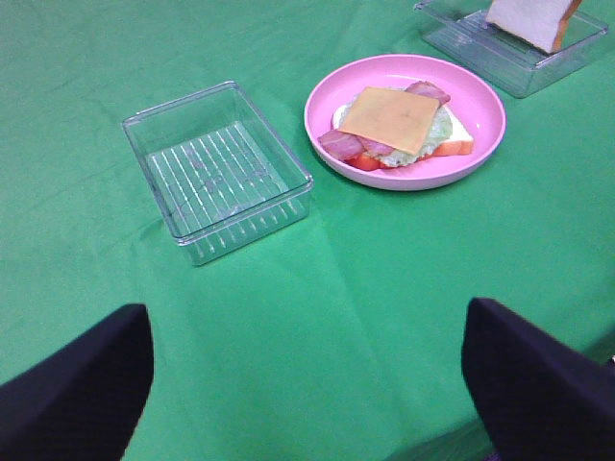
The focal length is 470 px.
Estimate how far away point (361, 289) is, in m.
0.408
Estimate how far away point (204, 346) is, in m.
0.384
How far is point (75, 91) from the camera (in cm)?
63.0
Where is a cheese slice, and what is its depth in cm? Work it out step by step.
Location: (394, 117)
Endpoints: (352, 103), (430, 128)
Size in the image = √((430 - 352)² + (128 - 103)²) = 82 px
Actual size ≈ 9.0 cm
Distance = focal length × actual size / size in the image = 470 × 9.0 / 82 = 51.6 cm
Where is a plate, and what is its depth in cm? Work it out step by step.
Location: (475, 103)
Endpoints: (304, 121), (505, 121)
Size in the image = 505 - 304 = 201 px
Actual size ≈ 20.9 cm
Distance = focal length × actual size / size in the image = 470 × 20.9 / 201 = 48.9 cm
